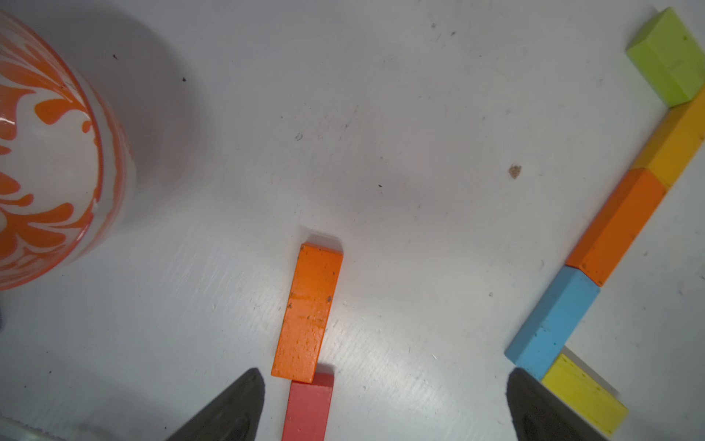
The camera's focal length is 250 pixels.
### Is the green block at (664, 51) sitting left or right of the fingertips?
Right.

### how far ahead along the gripper direction is the green block at (664, 51)
~6.5 inches.

### sideways offset the orange block at (319, 262) vs gripper
1.4 inches to the left.

### Along the gripper's pointing direction, how far is the fingertip plane from the red block at (309, 397)?
~1.9 inches.

### Is the red block at (309, 397) left or right of the robot hand?
Left.

### how far forward along the approach axis is the orange block at (319, 262) relative to the finger tips
~3.3 inches.

### What's the approach-axis offset to the blue block at (537, 345) from the fingertips?
~3.0 inches.

